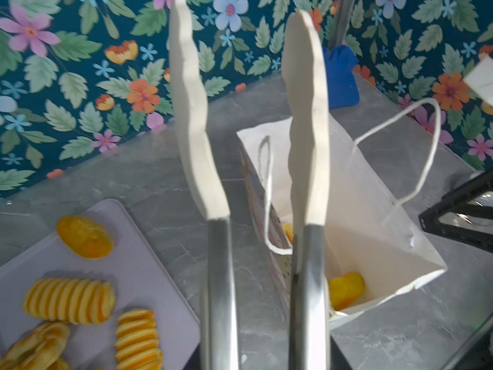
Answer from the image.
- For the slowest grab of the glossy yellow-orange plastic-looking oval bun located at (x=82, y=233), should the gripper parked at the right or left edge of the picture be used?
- Right.
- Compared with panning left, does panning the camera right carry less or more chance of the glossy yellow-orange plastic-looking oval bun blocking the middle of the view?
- Less.
